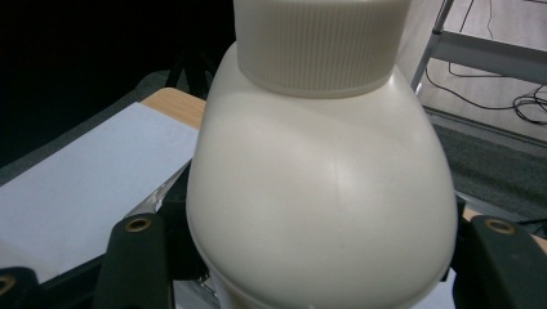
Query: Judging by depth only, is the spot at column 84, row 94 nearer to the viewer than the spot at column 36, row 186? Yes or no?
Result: No
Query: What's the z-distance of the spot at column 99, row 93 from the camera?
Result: 4.4 ft.
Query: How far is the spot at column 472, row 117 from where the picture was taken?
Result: About 4.8 ft from the camera.
